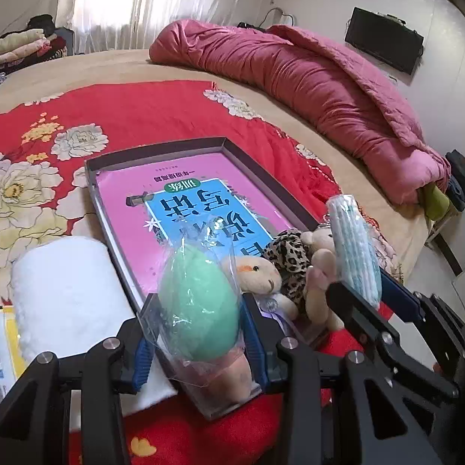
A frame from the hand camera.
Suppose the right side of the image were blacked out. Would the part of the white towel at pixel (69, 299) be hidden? No
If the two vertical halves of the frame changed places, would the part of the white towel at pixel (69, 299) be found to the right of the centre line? Yes
